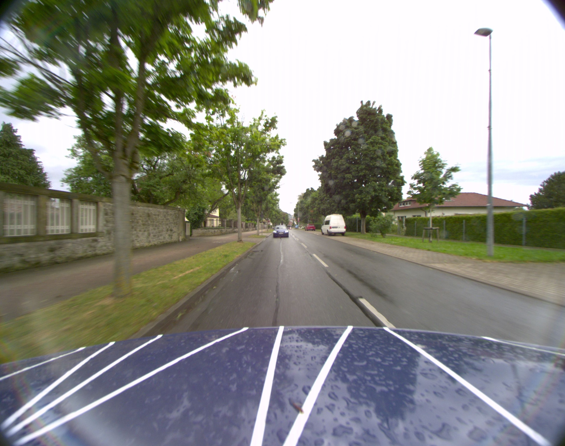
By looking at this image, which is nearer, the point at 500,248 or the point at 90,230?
the point at 90,230

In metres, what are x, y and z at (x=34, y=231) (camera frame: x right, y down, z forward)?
(-7.45, 0.24, 6.06)

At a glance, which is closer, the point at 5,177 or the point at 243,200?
the point at 243,200

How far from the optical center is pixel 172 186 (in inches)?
620

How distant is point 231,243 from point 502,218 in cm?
1758

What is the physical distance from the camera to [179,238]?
14.4m

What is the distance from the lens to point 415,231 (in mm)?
20947

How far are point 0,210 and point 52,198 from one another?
48.1 inches

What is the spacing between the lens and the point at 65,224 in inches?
275

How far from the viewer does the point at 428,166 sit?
1204 cm

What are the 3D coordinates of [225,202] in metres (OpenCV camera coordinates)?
(-7.92, -2.84, 28.26)

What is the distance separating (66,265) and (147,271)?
10.1ft

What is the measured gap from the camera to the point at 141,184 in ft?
39.3

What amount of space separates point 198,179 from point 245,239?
745cm

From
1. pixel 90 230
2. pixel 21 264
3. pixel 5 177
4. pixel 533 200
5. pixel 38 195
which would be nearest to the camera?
pixel 21 264

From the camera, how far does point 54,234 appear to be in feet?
22.1

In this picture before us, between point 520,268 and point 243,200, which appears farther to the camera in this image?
point 243,200

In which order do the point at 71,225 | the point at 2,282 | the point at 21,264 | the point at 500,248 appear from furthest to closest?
1. the point at 500,248
2. the point at 71,225
3. the point at 21,264
4. the point at 2,282

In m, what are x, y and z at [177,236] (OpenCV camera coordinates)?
(-7.36, 0.94, 14.21)

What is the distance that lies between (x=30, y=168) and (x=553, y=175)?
93.6 m

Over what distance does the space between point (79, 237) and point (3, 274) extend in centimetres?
222

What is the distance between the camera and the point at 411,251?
33.6ft

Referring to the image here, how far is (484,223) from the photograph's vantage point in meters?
13.7
